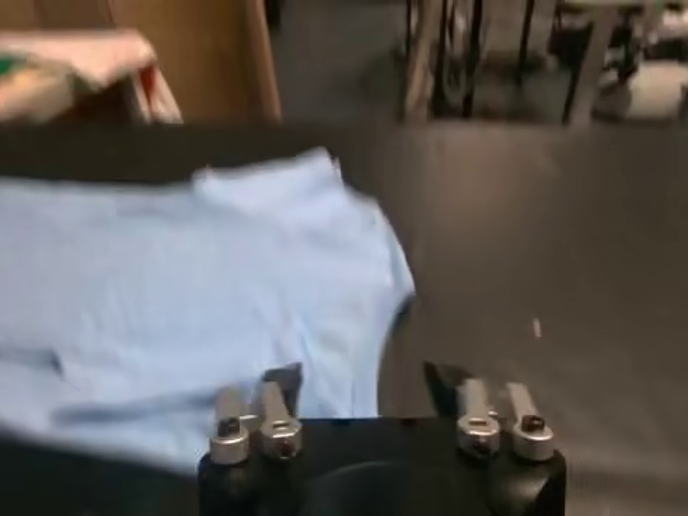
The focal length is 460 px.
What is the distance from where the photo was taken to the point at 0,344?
0.365m

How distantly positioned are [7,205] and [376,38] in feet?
14.013

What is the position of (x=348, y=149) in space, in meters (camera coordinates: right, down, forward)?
(0.005, -0.144, 0.615)

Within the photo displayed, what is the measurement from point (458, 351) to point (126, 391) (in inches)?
9.37

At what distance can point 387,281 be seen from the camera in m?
0.400

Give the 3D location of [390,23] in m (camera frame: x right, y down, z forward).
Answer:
(0.469, -2.383, 4.712)

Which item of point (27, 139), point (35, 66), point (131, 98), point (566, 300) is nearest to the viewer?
point (566, 300)

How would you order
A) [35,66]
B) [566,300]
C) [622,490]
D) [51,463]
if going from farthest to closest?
[35,66], [566,300], [51,463], [622,490]

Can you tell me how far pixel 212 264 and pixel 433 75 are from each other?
2328mm

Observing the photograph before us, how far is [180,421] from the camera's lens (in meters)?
0.300

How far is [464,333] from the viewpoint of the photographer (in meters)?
0.356

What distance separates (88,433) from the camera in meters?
0.299

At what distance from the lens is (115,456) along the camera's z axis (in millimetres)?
289

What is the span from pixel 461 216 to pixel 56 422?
39.1cm

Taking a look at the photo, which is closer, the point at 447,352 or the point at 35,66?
the point at 447,352

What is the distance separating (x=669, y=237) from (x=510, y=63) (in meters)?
3.418

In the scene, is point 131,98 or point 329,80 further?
point 329,80

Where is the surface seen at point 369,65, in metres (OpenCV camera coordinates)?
(0.199, -1.524, 3.675)

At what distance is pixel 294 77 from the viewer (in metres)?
3.560

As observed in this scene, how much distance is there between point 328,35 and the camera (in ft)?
14.722

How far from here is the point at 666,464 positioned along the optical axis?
0.874 ft

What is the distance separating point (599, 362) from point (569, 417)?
0.184ft

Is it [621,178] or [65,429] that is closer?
[65,429]
